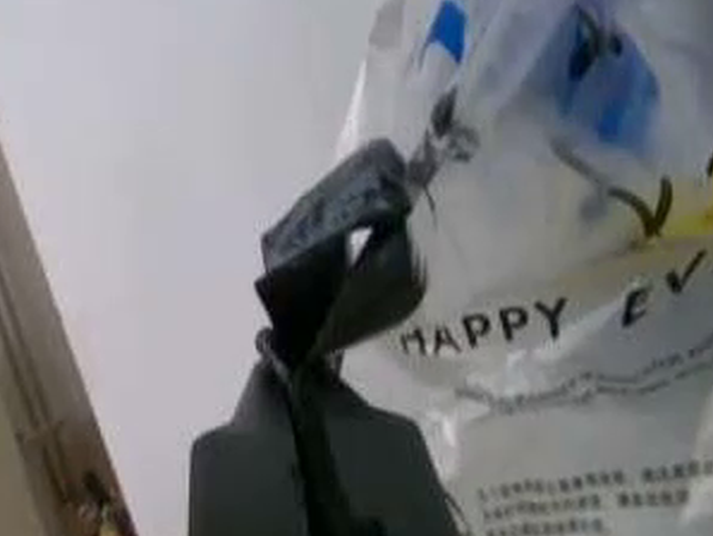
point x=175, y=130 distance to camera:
29.5 inches
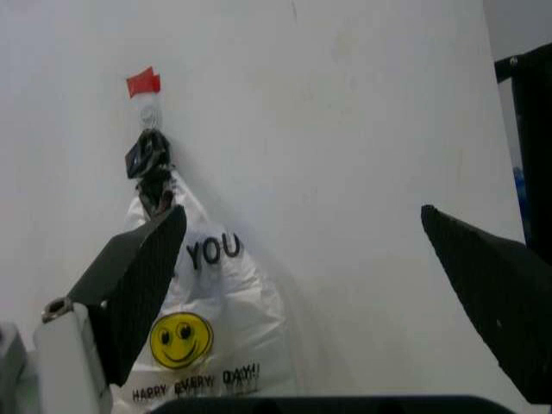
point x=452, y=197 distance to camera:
15.3 inches
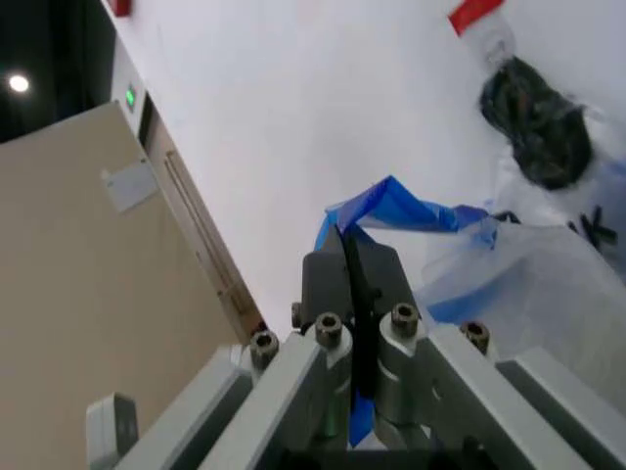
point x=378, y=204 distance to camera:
5.7 inches
